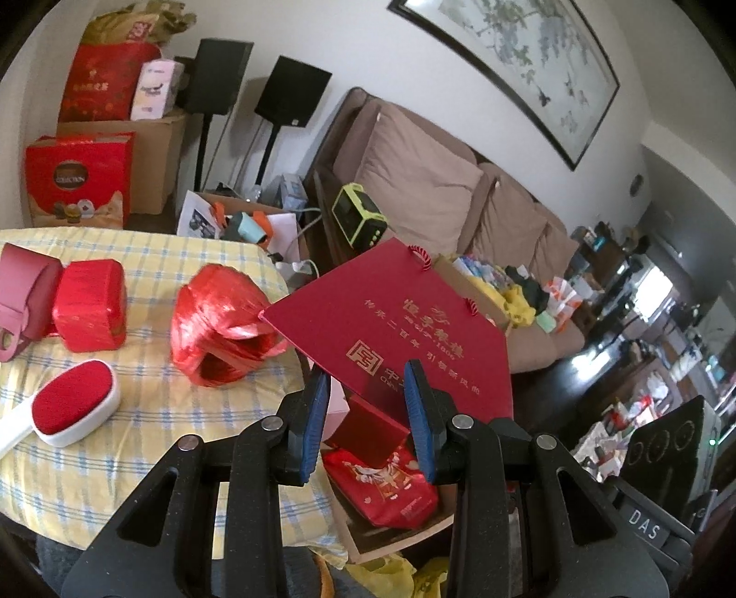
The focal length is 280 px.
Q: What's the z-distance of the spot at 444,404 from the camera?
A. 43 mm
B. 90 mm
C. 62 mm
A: B. 90 mm
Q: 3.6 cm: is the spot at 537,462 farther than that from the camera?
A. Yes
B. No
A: A. Yes
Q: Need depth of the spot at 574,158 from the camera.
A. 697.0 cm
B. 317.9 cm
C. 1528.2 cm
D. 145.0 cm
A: D. 145.0 cm
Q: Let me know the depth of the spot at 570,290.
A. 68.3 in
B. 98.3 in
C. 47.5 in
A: C. 47.5 in
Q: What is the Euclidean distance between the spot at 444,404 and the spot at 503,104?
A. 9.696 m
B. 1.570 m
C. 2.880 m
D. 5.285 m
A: B. 1.570 m
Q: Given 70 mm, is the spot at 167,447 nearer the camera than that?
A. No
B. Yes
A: A. No
